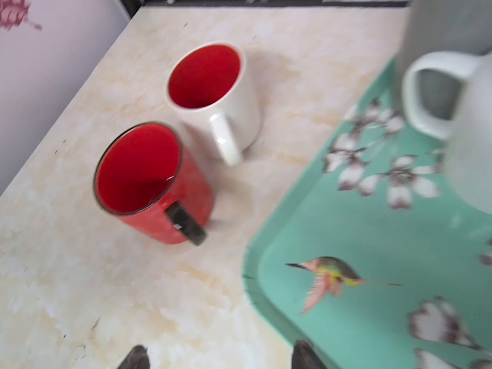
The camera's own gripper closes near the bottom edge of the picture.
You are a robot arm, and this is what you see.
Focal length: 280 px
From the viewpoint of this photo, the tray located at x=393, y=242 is 22.7 centimeters away.
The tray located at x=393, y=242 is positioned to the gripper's right.
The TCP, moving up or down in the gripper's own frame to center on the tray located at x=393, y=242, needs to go 4.1 centimeters down.
